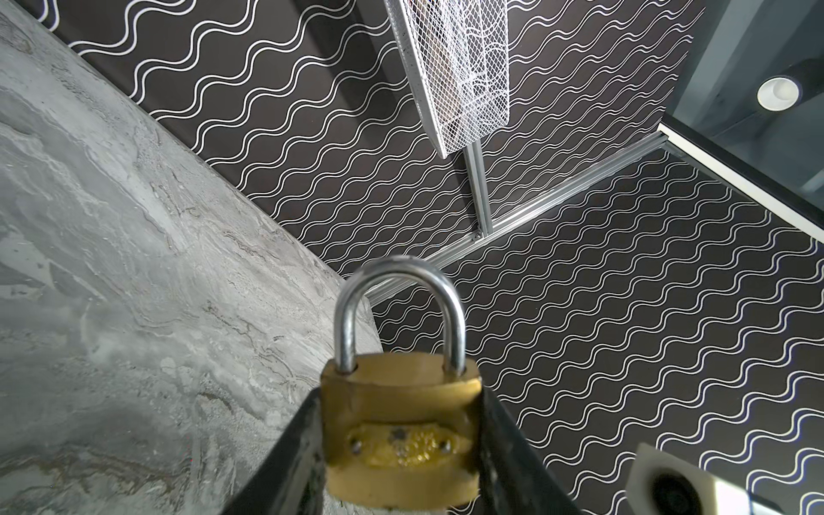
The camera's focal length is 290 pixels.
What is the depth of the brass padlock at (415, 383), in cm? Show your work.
True size ≈ 4.6 cm
Edge pixels: (320, 383), (480, 383)
Size in the image = 480 - 320 = 160 px
Depth = focal length × true size / size in the image = 290 × 4.6 / 160 = 8.3 cm
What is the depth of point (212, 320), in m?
0.292
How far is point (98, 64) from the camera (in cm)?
32.4
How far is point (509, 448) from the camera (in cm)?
7.2
